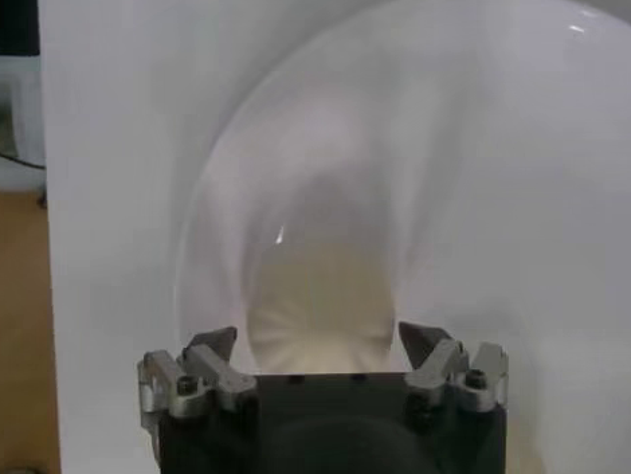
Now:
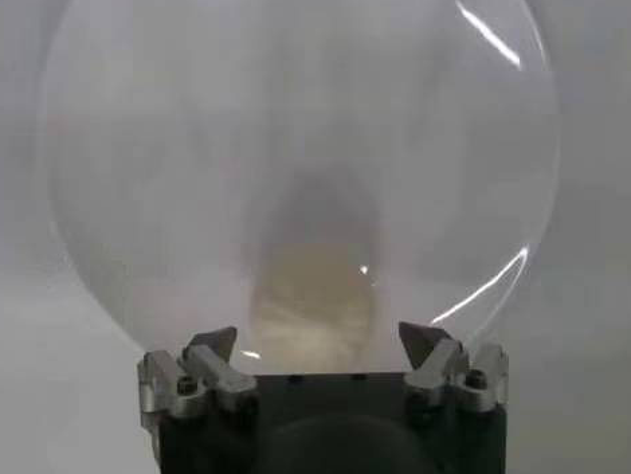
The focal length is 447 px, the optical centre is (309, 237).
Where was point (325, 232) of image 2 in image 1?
hidden
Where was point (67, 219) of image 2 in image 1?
hidden
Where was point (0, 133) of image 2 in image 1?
[131, 273]
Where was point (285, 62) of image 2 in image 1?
[435, 195]
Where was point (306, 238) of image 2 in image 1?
hidden
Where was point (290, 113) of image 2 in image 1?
[439, 249]
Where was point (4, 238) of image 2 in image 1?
[130, 383]
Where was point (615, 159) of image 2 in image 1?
out of view
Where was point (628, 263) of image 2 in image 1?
out of view
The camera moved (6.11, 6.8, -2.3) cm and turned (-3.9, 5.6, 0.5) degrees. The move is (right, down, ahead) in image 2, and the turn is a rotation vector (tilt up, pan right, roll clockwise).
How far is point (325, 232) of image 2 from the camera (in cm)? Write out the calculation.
Same point in image 1: hidden, so can't triangulate
Estimated depth ≈ 29.6 cm
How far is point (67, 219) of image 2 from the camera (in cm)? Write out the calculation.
Same point in image 1: hidden, so can't triangulate
Estimated depth ≈ 25.7 cm
